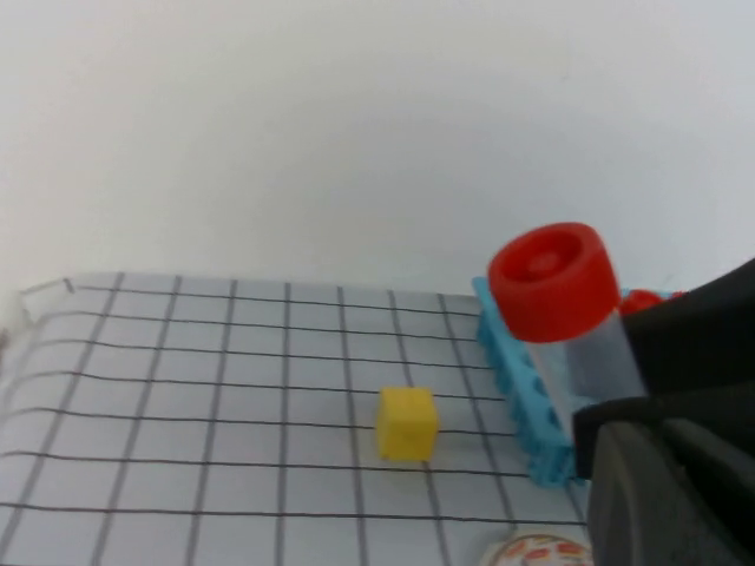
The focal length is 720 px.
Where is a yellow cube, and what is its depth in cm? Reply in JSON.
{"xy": [406, 422], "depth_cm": 48.3}
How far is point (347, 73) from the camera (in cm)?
58.1
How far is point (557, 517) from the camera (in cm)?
47.8
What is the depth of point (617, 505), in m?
0.10
